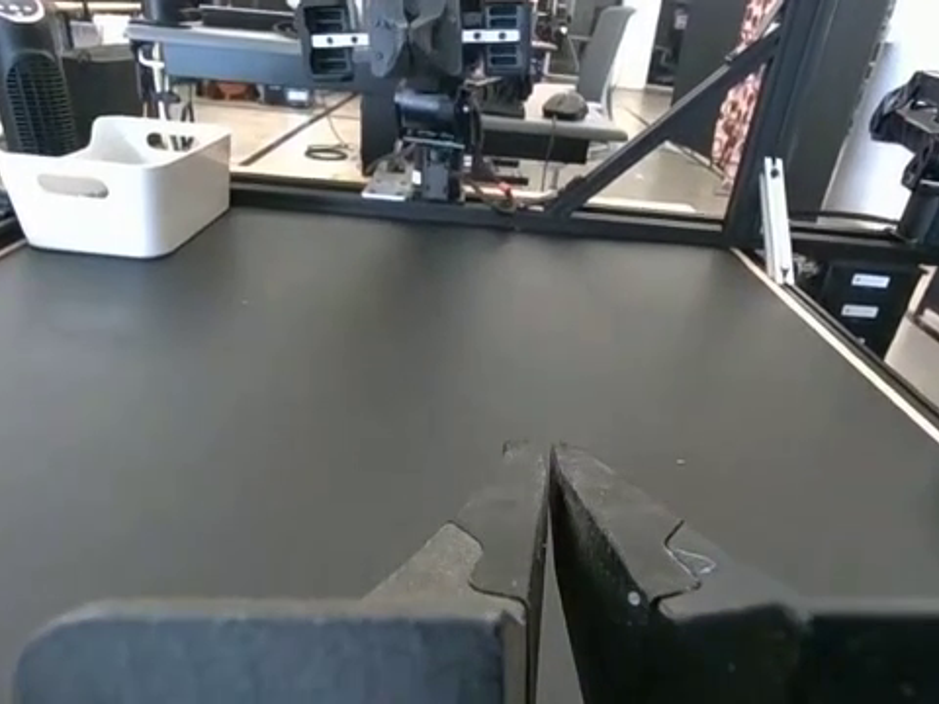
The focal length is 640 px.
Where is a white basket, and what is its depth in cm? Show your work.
Pixel: (118, 198)
Edges: (3, 181), (228, 191)
Span in the image = √((228 - 3)² + (191 - 181)²) = 225 px
Actual span ≈ 20.0 cm
Depth = focal length × actual span / span in the image = 640 × 20.0 / 225 = 56.9 cm
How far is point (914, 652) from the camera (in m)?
0.03
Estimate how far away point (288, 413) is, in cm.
37.2
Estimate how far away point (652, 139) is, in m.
0.69
